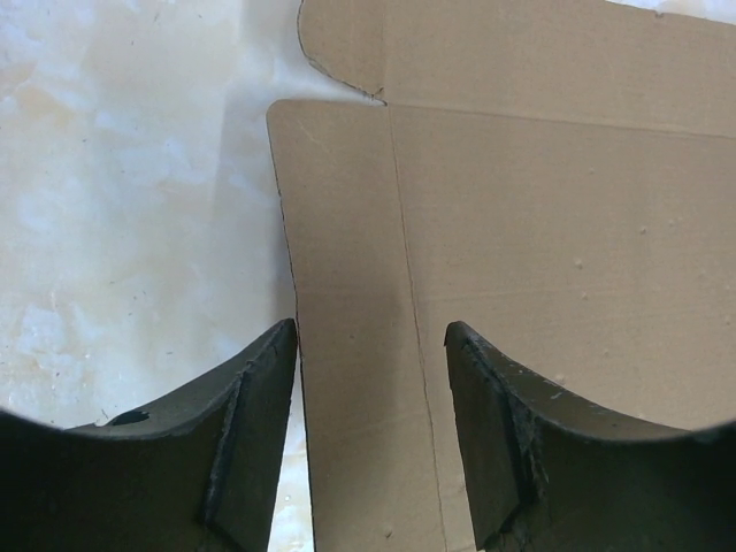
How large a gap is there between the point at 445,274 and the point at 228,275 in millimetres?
90

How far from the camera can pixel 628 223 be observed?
0.228m

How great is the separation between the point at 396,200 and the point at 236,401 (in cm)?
12.3

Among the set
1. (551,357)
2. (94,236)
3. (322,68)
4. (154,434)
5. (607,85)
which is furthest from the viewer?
(607,85)

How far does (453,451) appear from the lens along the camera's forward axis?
0.188 meters

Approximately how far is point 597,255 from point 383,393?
125 millimetres

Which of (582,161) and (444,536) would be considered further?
(582,161)

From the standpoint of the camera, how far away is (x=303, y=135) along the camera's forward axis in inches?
7.00

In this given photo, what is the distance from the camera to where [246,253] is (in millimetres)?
178

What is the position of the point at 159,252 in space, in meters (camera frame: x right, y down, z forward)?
(-0.080, -0.009, 0.167)

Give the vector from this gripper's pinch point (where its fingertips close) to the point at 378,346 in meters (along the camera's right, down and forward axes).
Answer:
(0.001, 0.009, 0.034)

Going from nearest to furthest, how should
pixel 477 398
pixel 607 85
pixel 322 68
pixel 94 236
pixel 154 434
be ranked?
1. pixel 154 434
2. pixel 477 398
3. pixel 94 236
4. pixel 322 68
5. pixel 607 85

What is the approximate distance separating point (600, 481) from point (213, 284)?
0.504 ft

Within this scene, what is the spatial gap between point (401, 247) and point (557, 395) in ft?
0.362

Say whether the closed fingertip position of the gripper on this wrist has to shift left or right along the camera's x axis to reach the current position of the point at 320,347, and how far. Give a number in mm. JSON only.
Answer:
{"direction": "left", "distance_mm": 22}

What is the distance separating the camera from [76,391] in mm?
163

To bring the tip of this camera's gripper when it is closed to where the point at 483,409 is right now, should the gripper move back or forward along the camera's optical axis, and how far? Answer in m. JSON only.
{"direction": "back", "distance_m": 0.046}

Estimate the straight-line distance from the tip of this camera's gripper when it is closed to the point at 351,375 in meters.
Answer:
0.038

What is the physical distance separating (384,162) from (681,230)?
0.170 meters

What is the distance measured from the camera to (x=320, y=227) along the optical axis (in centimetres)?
18.0

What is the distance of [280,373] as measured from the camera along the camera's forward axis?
0.124 m

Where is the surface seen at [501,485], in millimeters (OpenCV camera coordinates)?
(26, 42, 89)

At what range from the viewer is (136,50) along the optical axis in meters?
0.155

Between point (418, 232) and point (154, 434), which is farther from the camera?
point (418, 232)

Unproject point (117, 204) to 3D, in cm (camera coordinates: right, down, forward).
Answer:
(-9.2, -2.6, 16.0)

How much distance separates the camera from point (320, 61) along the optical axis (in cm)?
17.8

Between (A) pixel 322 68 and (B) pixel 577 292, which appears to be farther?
(B) pixel 577 292
